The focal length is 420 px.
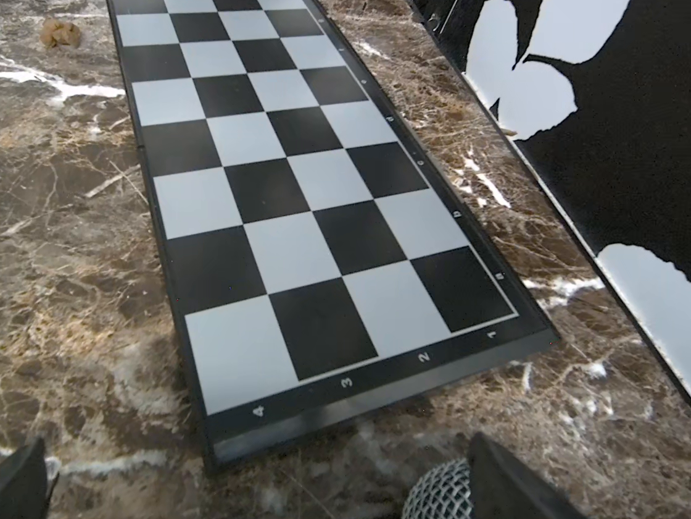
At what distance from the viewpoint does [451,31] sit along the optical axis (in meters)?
0.455

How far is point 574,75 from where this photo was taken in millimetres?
348

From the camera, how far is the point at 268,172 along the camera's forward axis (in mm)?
192

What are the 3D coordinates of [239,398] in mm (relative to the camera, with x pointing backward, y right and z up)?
(-135, -35, -43)

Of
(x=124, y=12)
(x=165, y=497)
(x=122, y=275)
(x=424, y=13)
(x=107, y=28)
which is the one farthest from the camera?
(x=424, y=13)

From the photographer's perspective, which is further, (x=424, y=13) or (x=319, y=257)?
(x=424, y=13)

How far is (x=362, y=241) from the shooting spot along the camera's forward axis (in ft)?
0.621

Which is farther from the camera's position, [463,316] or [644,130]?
[644,130]

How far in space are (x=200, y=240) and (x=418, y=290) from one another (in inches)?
3.65

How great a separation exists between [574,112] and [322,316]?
0.935ft

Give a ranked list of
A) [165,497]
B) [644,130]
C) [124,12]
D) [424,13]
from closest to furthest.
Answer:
[165,497] → [124,12] → [644,130] → [424,13]

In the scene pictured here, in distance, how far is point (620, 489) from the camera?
0.669 feet

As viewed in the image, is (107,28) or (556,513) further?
(107,28)

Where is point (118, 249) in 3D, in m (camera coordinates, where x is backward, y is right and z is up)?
(-0.176, -0.106, 0.004)

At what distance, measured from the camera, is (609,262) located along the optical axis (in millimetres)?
338

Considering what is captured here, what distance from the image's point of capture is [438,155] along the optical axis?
11.53 inches

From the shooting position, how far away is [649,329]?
320mm

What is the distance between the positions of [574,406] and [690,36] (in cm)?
21.8

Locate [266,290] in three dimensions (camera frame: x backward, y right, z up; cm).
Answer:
(-16.0, -3.1, -1.1)

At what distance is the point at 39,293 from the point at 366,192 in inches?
6.07

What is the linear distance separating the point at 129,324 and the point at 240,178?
7.8 cm

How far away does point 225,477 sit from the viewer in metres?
0.148

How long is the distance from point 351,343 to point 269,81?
0.149 metres
